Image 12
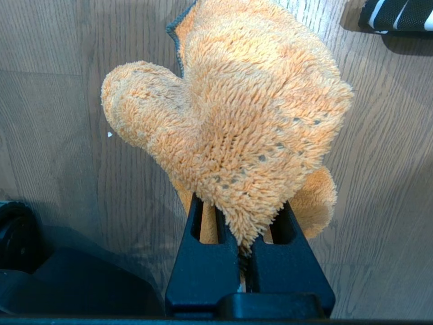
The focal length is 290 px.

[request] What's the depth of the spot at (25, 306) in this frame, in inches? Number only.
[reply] 12.0
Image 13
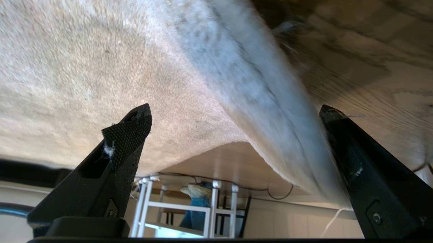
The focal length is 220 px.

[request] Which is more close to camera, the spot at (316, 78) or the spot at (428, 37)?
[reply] spot at (428, 37)
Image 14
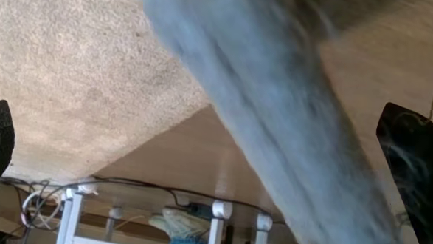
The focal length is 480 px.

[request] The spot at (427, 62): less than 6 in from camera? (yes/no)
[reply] no
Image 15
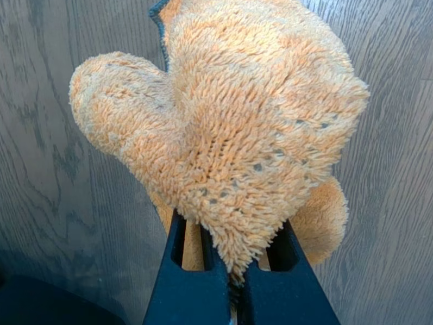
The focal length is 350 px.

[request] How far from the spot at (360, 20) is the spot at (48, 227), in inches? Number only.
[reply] 17.8
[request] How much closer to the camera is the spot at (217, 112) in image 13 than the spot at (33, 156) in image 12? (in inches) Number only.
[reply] 2.4
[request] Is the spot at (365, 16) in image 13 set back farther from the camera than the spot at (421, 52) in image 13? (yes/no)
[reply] no
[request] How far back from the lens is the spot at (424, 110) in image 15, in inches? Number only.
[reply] 16.4
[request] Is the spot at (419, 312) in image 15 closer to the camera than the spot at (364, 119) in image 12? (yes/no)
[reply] no
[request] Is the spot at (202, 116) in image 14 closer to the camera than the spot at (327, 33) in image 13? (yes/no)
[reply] no
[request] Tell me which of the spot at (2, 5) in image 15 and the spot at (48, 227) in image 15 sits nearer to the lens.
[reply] spot at (2, 5) in image 15
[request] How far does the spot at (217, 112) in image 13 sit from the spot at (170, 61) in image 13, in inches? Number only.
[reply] 5.6
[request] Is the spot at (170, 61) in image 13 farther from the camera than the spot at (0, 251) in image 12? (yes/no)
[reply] no
